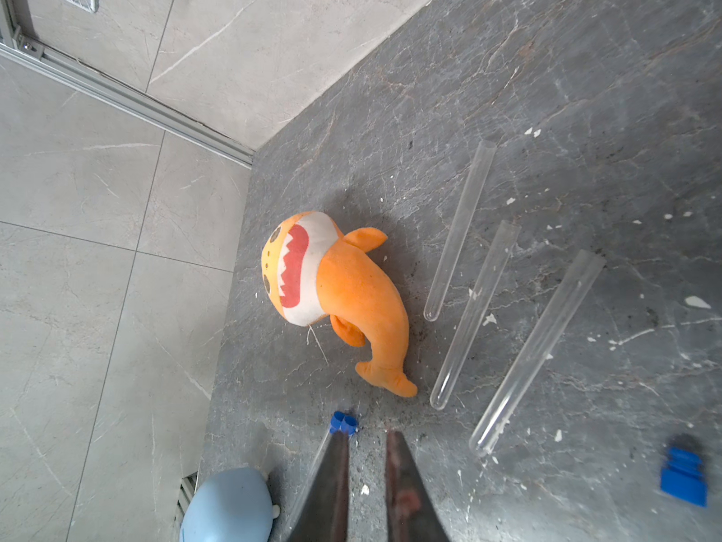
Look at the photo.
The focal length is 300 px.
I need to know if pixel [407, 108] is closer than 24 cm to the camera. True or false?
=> false
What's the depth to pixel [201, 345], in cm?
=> about 70 cm
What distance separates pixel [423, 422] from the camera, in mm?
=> about 259 mm
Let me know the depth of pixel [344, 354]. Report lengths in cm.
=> about 35 cm
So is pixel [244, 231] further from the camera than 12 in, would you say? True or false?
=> true
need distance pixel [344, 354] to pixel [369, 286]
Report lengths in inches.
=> about 5 in
